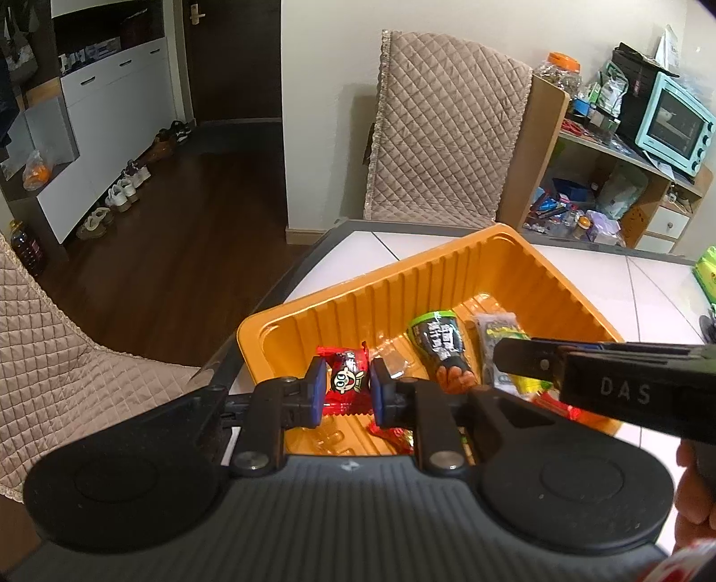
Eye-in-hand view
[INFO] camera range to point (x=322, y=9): 0.78 metres
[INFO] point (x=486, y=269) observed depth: 0.32 metres
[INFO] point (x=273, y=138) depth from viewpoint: 2.26 metres
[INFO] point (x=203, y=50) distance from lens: 2.01 metres
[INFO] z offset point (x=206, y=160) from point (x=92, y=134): 0.67 metres
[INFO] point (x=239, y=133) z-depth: 2.34 metres
